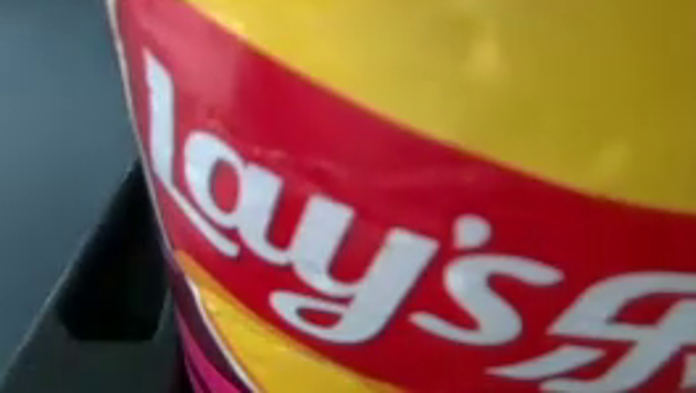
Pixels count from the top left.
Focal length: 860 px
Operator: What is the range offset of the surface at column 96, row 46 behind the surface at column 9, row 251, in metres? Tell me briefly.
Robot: Looks like 0.050 m.
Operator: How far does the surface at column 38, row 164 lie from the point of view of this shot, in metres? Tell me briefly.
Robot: About 0.320 m.
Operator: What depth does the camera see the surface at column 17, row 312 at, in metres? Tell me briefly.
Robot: Approximately 0.282 m.
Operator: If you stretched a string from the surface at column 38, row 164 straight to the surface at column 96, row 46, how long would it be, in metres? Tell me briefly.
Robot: Around 0.057 m.
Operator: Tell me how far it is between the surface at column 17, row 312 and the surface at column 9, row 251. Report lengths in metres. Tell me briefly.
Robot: roughly 0.025 m
